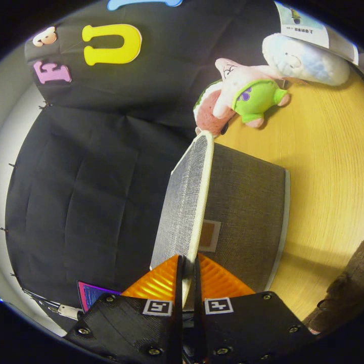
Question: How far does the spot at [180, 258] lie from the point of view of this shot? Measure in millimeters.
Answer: 131 millimeters

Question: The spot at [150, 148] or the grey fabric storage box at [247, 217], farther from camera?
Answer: the spot at [150, 148]

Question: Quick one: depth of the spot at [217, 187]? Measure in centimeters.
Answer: 18.4 centimeters

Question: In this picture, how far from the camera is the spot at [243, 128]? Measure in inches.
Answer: 17.6 inches

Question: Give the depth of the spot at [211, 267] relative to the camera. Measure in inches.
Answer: 4.4 inches

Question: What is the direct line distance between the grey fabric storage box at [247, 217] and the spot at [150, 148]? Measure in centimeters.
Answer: 93.9 centimeters

